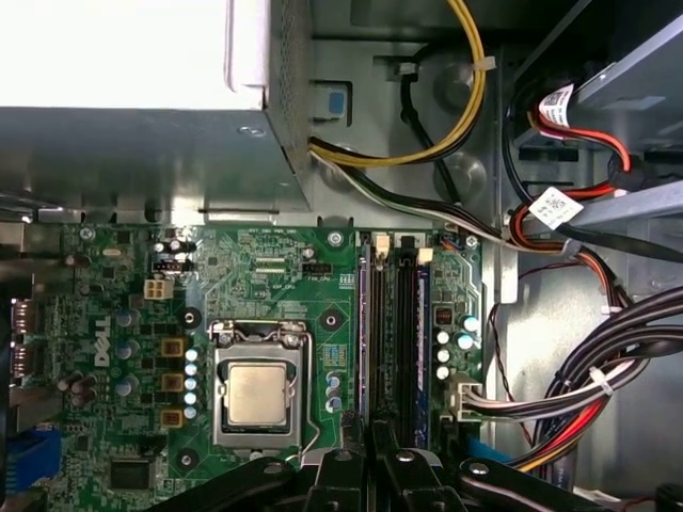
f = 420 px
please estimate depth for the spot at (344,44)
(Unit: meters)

about 0.240 m

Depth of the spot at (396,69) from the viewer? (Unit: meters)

about 0.239 m

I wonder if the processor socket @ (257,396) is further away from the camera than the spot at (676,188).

yes

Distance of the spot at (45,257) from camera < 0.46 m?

yes

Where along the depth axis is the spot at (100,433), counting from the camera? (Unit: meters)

about 0.223 m

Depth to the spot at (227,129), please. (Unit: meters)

about 0.096 m

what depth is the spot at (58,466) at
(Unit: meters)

about 0.221 m

